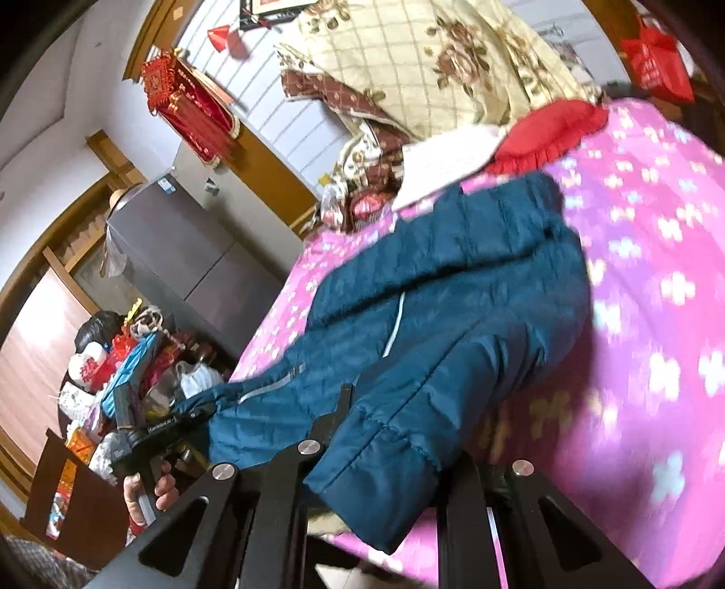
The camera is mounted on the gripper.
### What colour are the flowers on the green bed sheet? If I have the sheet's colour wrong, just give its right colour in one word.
Pink

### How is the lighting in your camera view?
Bright and fairly even

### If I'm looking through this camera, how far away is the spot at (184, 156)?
The photo places the spot at (184, 156) at a depth of 146.4 centimetres.

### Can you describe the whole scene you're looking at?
You're looking at a tilted, wide-angle view of a cluttered room, with a padded garment lying across a bed and your gripper's dark jaws in the foreground. A patterned blanket and some pillows are piled at the far side of the bed. To the left there's a tall grey appliance or cabinet, a heap of mixed belongings, and a hand holding a dark gripper-like device.

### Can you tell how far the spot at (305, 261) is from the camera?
From the lens, the spot at (305, 261) is about 116.3 centimetres away.

